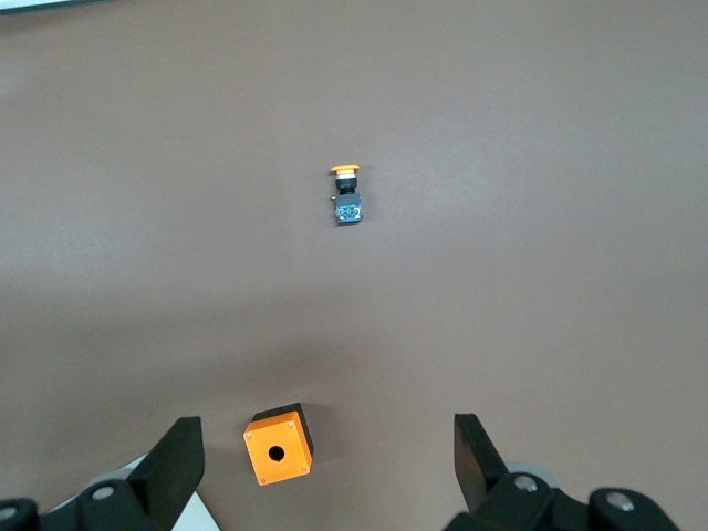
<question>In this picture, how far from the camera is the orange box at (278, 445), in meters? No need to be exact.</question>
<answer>roughly 0.57 m</answer>
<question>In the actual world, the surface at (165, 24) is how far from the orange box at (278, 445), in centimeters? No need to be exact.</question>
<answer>roughly 59 cm</answer>
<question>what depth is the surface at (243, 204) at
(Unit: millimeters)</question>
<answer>roughly 602 mm</answer>
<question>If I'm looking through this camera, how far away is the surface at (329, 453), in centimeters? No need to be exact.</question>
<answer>roughly 63 cm</answer>
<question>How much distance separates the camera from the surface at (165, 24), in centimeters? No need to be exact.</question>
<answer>roughly 58 cm</answer>
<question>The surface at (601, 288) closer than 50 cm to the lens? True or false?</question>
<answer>false</answer>
